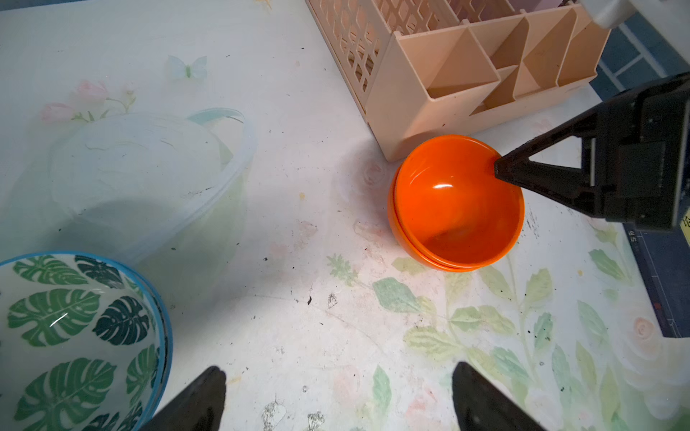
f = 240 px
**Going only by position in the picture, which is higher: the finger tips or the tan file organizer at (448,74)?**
the tan file organizer at (448,74)

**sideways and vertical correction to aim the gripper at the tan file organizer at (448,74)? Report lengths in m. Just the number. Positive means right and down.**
[0.110, -0.106]

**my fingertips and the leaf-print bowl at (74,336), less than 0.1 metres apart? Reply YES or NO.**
NO

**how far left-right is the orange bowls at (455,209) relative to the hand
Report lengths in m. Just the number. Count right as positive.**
0.121

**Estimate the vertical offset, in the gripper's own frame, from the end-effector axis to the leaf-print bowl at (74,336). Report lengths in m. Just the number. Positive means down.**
0.055

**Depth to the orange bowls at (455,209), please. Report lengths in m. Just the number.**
0.250

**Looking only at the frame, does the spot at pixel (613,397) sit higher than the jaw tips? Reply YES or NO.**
NO

